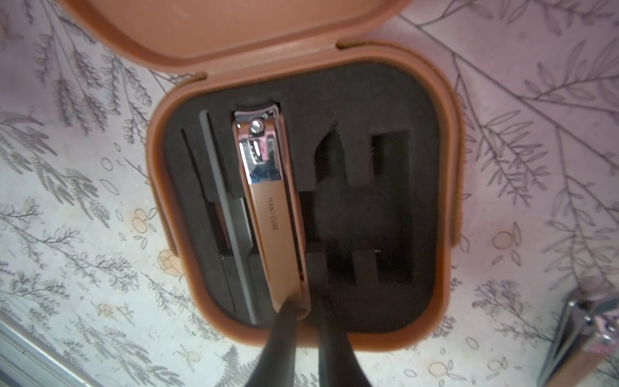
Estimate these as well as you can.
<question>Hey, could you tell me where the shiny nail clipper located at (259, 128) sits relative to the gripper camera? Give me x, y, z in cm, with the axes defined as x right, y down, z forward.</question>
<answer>[-1.6, -2.0, 7.4]</answer>
